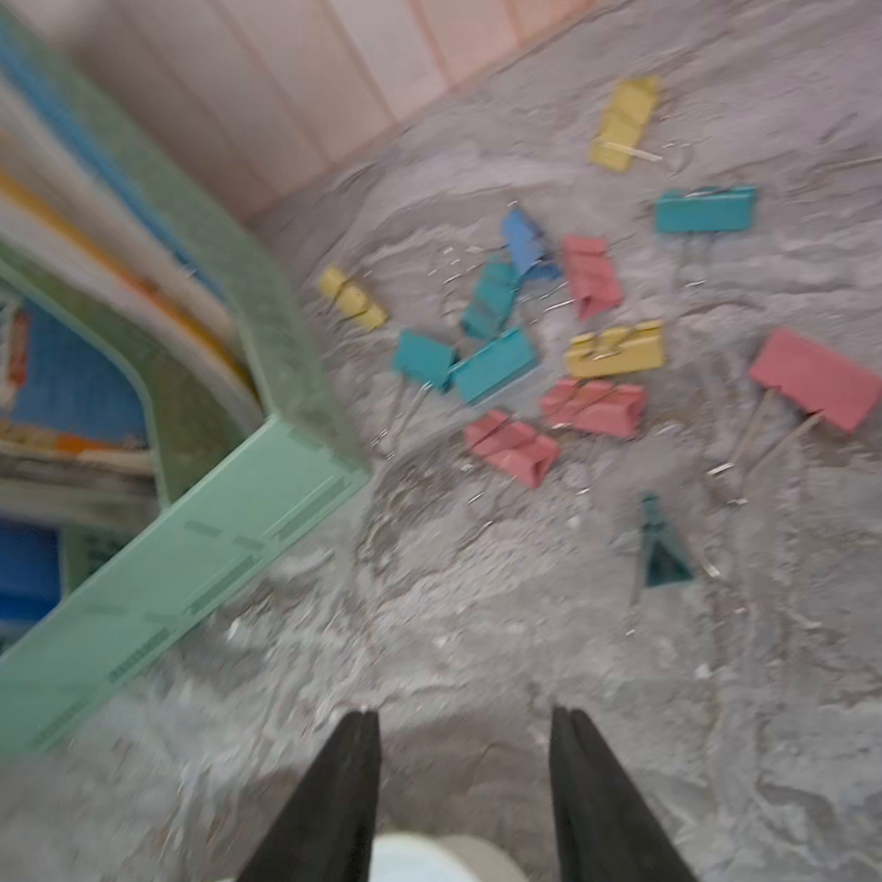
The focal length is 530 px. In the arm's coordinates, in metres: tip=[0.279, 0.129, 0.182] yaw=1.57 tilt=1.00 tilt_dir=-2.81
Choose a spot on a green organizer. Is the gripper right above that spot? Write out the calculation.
Green organizer: at (245, 494)
Where the gripper would land: (645, 725)
Offset right in the picture ≈ -0.197 m
Offset up in the picture ≈ 0.109 m
Picture right, in the arm's axes = (cos(yaw), sin(yaw)) = (cos(1.57), sin(1.57)) = (0.001, 1.000)
Picture up, in the arm's axes = (-sin(yaw), cos(yaw)) = (-1.000, 0.001)
Move = offset right × picture right + offset up × picture up = -0.197 × (0.001, 1.000) + 0.109 × (-1.000, 0.001) = (-0.109, -0.197) m
Goal = tip + move = (0.279, 0.129) + (-0.109, -0.197) = (0.170, -0.068) m
Length of the move = √((-0.109)² + (-0.197)²) = 0.225 m
Lined up (within 0.02 m)? 0.225 ≥ 0.02, so no
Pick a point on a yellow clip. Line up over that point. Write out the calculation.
Yellow clip: at (617, 351)
Where the gripper would land: (645, 725)
Offset right in the picture ≈ 0.011 m (measured parallel to the ground, though from here the point appears left of the landing spot)
Offset up in the picture ≈ 0.173 m
Picture right, in the arm's axes = (cos(yaw), sin(yaw)) = (cos(1.57), sin(1.57)) = (0.001, 1.000)
Picture up, in the arm's axes = (-sin(yaw), cos(yaw)) = (-1.000, 0.001)
Move = offset right × picture right + offset up × picture up = 0.011 × (0.001, 1.000) + 0.173 × (-1.000, 0.001) = (-0.173, 0.011) m
Goal = tip + move = (0.279, 0.129) + (-0.173, 0.011) = (0.106, 0.140) m
Length of the move = √((-0.173)² + 0.011²) = 0.173 m
Lined up to begin with (within 0.02 m)? 0.173 ≥ 0.02, so no
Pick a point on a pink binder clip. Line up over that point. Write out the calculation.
Pink binder clip: at (585, 262)
Where the gripper would land: (645, 725)
Offset right in the picture ≈ 0.000 m
Offset up in the picture ≈ 0.237 m
Picture right, in the arm's axes = (cos(yaw), sin(yaw)) = (cos(1.57), sin(1.57)) = (0.001, 1.000)
Picture up, in the arm's axes = (-sin(yaw), cos(yaw)) = (-1.000, 0.001)
Move = offset right × picture right + offset up × picture up = 0.000 × (0.001, 1.000) + 0.237 × (-1.000, 0.001) = (-0.237, 0.000) m
Goal = tip + move = (0.279, 0.129) + (-0.237, 0.000) = (0.042, 0.129) m
Length of the move = √((-0.237)² + 0.000²) = 0.237 m
Lined up to begin with (within 0.02 m)? 0.237 ≥ 0.02, so no
